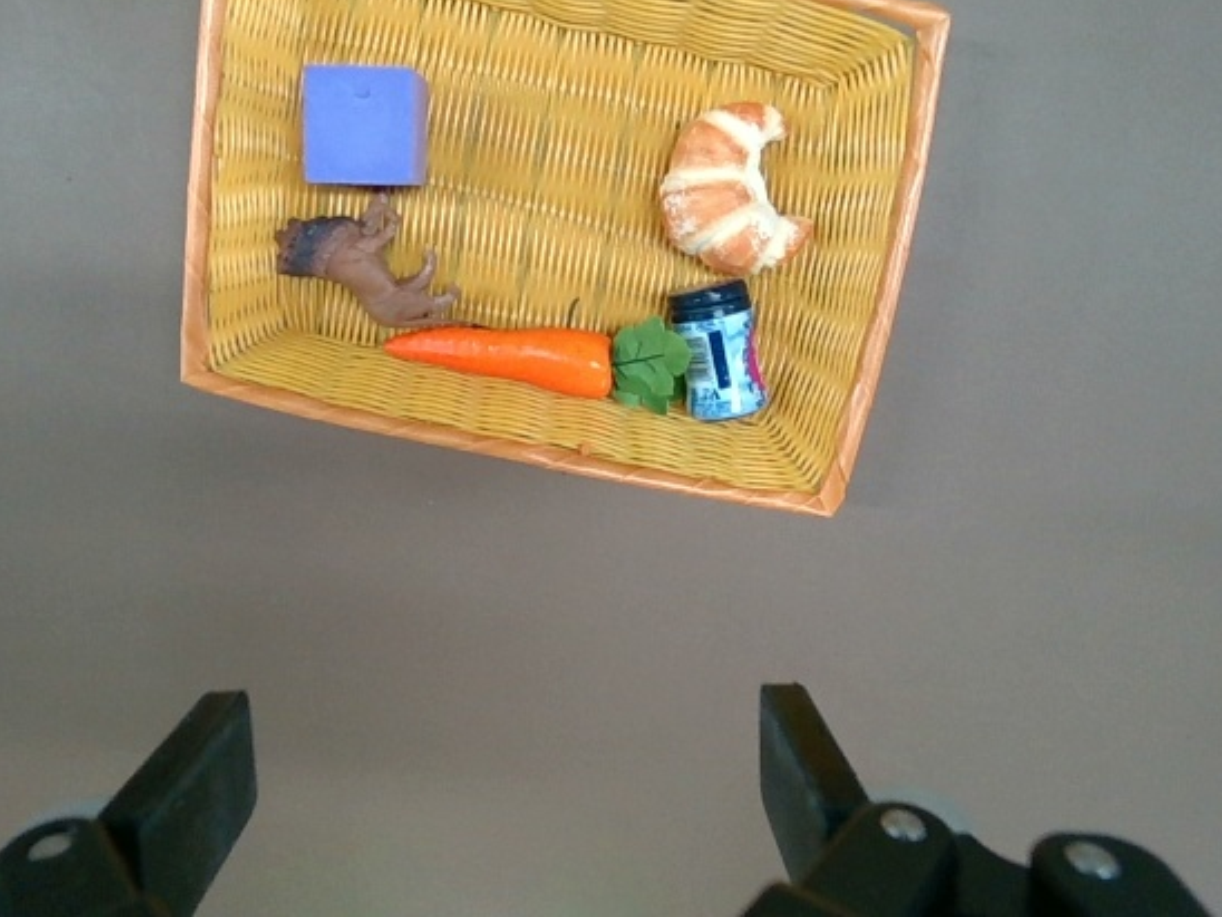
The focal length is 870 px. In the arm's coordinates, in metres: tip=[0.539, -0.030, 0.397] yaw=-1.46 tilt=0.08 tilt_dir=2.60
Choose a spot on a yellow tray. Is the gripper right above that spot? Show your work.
Yellow tray: pixel (212, 134)
Going straight down, the gripper lands at: (572, 377)
Offset right in the picture ~ -0.192 m
Offset up in the picture ~ 0.140 m
Picture right, in the arm's axes = (cos(yaw), sin(yaw)) = (cos(-1.46), sin(-1.46)) = (0.111, -0.994)
Picture up, in the arm's axes = (-sin(yaw), cos(yaw)) = (0.994, 0.111)
Move = offset right * picture right + offset up * picture up = -0.192 * (0.111, -0.994) + 0.140 * (0.994, 0.111) = (0.118, 0.206) m
New position = tip + move = (0.539, -0.030) + (0.118, 0.206) = (0.657, 0.176) m
Length of the move = sqrt(0.118**2 + 0.206**2) = 0.237 m
Lined up (within 0.02 m)? 0.237 >= 0.02, so no
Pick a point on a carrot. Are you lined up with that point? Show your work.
Carrot: pixel (498, 353)
Going straight down, the gripper lands at: (572, 377)
Offset right in the picture ~ -0.045 m
Offset up in the picture ~ 0.014 m
Picture right, in the arm's axes = (cos(yaw), sin(yaw)) = (cos(-1.46), sin(-1.46)) = (0.111, -0.994)
Picture up, in the arm's axes = (-sin(yaw), cos(yaw)) = (0.994, 0.111)
Move = offset right * picture right + offset up * picture up = -0.045 * (0.111, -0.994) + 0.014 * (0.994, 0.111) = (0.009, 0.046) m
New position = tip + move = (0.539, -0.030) + (0.009, 0.046) = (0.548, 0.016) m
Length of the move = sqrt(0.009**2 + 0.046**2) = 0.047 m
Lined up (within 0.02 m)? 0.047 >= 0.02, so no
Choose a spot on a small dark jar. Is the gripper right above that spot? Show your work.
Small dark jar: pixel (716, 353)
Going straight down, the gripper lands at: (572, 377)
Offset right in the picture ~ 0.084 m
Offset up in the picture ~ 0.016 m
Picture right, in the arm's axes = (cos(yaw), sin(yaw)) = (cos(-1.46), sin(-1.46)) = (0.111, -0.994)
Picture up, in the arm's axes = (-sin(yaw), cos(yaw)) = (0.994, 0.111)
Move = offset right * picture right + offset up * picture up = 0.084 * (0.111, -0.994) + 0.016 * (0.994, 0.111) = (0.025, -0.082) m
New position = tip + move = (0.539, -0.030) + (0.025, -0.082) = (0.564, -0.112) m
Length of the move = sqrt(0.025**2 + (-0.082)**2) = 0.086 m
Lined up (within 0.02 m)? 0.086 >= 0.02, so no
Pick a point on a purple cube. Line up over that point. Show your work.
Purple cube: pixel (364, 121)
Going straight down, the gripper lands at: (572, 377)
Offset right in the picture ~ -0.110 m
Offset up in the picture ~ 0.146 m
Picture right, in the arm's axes = (cos(yaw), sin(yaw)) = (cos(-1.46), sin(-1.46)) = (0.111, -0.994)
Picture up, in the arm's axes = (-sin(yaw), cos(yaw)) = (0.994, 0.111)
Move = offset right * picture right + offset up * picture up = -0.110 * (0.111, -0.994) + 0.146 * (0.994, 0.111) = (0.133, 0.126) m
New position = tip + move = (0.539, -0.030) + (0.133, 0.126) = (0.672, 0.096) m
Length of the move = sqrt(0.133**2 + 0.126**2) = 0.183 m
Lined up before moving (within 0.02 m)? 0.183 >= 0.02, so no
